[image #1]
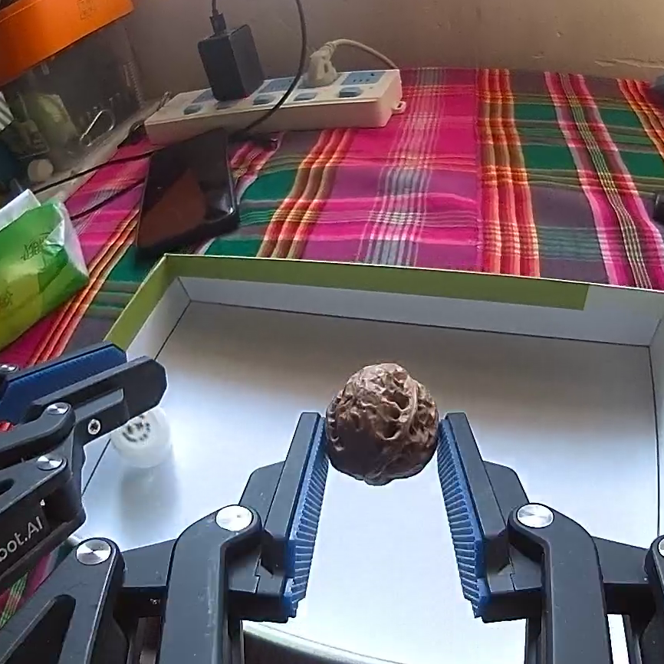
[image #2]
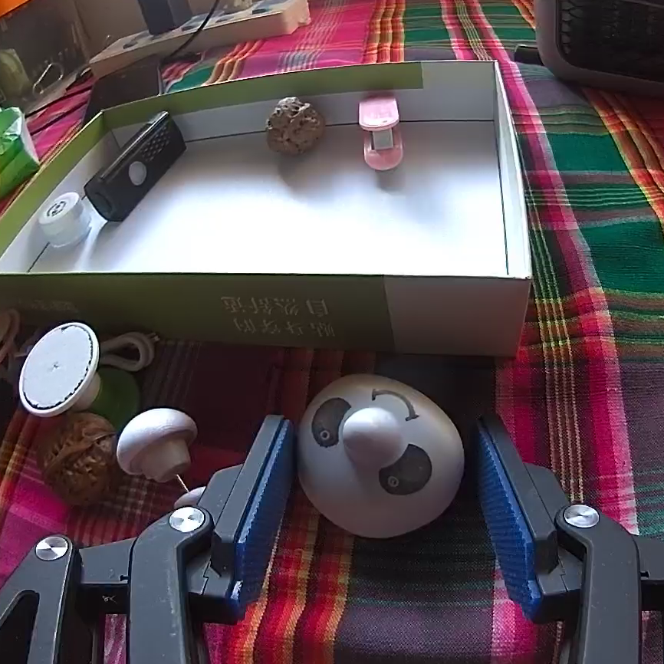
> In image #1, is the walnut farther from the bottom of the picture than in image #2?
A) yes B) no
B)
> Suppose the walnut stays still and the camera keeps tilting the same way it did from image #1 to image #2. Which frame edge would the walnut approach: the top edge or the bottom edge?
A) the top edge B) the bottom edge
A)
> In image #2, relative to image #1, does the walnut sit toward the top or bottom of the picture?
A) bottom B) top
B)
